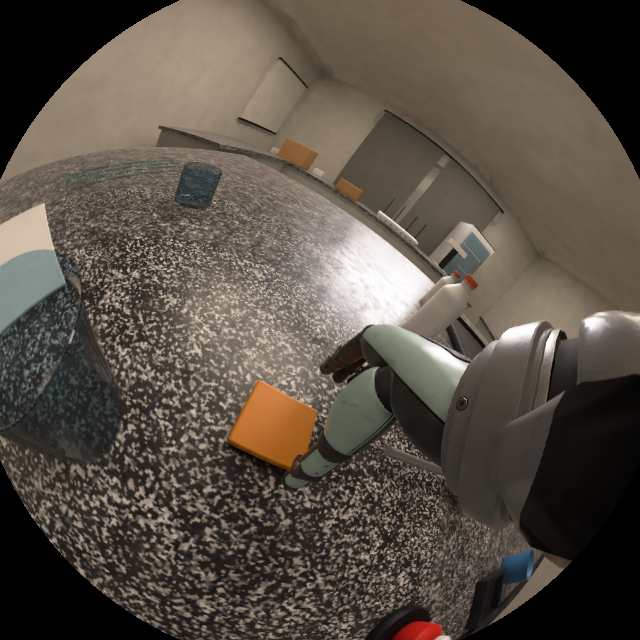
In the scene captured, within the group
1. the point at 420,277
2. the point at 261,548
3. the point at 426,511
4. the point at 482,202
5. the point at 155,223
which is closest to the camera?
the point at 261,548

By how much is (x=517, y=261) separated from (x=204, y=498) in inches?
240.93

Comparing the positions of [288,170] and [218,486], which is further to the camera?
[288,170]

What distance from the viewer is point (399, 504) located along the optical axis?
0.18 meters

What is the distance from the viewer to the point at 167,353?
0.18 m

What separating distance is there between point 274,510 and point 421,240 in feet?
15.34

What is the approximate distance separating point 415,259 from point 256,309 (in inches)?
116.93

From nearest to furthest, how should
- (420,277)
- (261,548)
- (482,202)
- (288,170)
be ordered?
(261,548) < (420,277) < (288,170) < (482,202)

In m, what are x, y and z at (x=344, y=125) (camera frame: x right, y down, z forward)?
(0.517, -4.105, 3.078)

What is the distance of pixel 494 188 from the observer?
2802 millimetres

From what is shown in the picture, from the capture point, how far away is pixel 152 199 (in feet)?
1.03

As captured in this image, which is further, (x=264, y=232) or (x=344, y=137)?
(x=344, y=137)

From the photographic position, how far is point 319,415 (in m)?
0.23

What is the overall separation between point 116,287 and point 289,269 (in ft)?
1.02

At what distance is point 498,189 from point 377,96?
126.56 inches

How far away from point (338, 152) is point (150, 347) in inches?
193.36

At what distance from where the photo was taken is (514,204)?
256.0 cm

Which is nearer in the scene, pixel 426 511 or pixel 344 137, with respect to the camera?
pixel 426 511

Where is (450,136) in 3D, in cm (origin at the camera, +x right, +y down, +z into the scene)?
(249.9, -351.3, 236.2)

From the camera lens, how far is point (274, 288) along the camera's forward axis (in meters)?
0.34

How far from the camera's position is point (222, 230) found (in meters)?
0.38

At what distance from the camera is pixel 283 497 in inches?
5.69

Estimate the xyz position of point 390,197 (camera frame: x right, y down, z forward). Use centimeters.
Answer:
(141.3, -245.6, 356.7)
